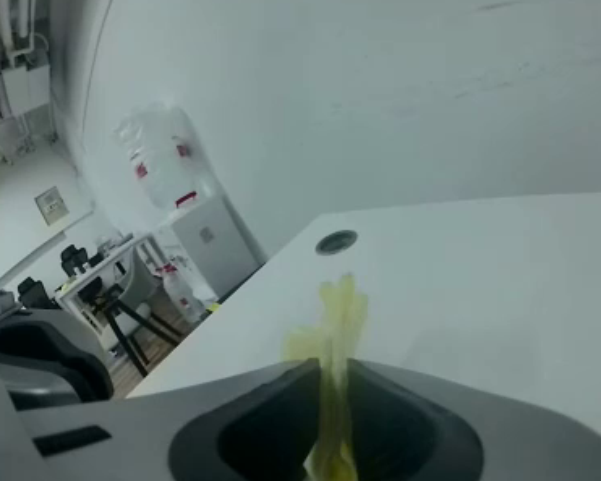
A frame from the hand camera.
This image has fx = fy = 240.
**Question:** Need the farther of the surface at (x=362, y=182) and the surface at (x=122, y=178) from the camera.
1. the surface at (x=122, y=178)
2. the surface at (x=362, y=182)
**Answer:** 1

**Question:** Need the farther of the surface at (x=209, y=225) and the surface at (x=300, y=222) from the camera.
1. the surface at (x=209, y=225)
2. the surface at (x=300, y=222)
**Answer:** 1

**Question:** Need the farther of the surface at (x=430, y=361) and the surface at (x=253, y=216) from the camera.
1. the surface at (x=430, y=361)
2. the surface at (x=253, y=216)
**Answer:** 2

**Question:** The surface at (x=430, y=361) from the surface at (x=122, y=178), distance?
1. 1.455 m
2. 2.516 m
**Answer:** 2

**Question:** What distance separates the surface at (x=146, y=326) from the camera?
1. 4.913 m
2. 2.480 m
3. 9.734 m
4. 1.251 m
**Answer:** 4

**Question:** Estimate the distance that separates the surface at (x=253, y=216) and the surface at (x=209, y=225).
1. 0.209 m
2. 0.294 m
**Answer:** 1

